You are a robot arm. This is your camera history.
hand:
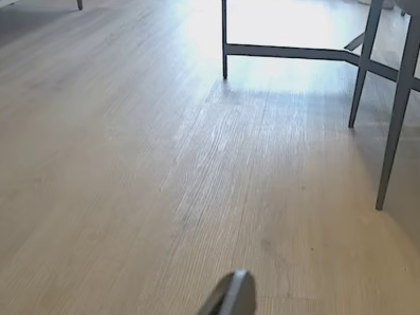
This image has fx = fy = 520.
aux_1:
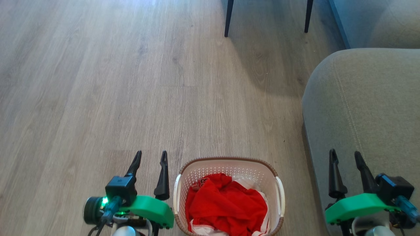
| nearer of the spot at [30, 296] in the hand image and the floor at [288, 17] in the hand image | the spot at [30, 296] in the hand image |
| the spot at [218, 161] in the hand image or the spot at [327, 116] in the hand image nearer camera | the spot at [218, 161] in the hand image |
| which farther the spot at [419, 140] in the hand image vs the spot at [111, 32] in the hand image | the spot at [111, 32] in the hand image |
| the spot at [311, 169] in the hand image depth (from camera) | 1.26 m |
